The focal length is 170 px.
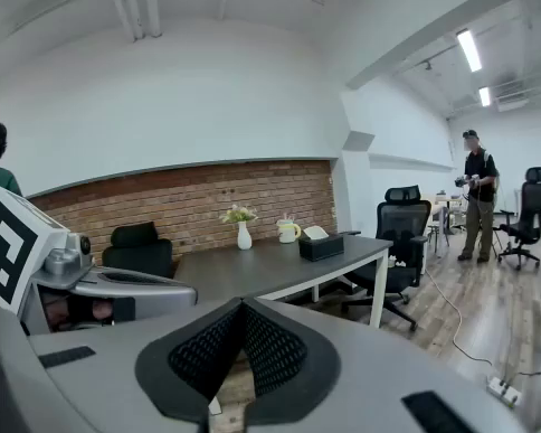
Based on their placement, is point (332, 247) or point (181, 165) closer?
point (332, 247)

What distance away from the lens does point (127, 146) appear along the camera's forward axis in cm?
87.9

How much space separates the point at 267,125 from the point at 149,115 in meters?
0.934

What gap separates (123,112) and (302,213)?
5.681 feet

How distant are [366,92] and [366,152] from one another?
1027 mm

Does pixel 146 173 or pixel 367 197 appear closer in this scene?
pixel 146 173

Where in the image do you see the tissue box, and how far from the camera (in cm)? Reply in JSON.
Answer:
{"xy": [320, 246], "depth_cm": 81.6}

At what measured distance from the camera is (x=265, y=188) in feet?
4.768

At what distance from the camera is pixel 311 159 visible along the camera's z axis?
1582 millimetres

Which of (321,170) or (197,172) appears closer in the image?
(197,172)

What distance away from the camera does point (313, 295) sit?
1657 mm

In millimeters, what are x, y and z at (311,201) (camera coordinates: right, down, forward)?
(401, -141, 1648)

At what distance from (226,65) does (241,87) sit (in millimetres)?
275

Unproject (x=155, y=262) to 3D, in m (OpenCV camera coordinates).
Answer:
(-0.714, 0.295, 0.894)

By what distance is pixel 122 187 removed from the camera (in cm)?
97.3

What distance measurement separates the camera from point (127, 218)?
0.999 metres

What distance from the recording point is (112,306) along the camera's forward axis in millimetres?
83

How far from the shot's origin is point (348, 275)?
1267 millimetres
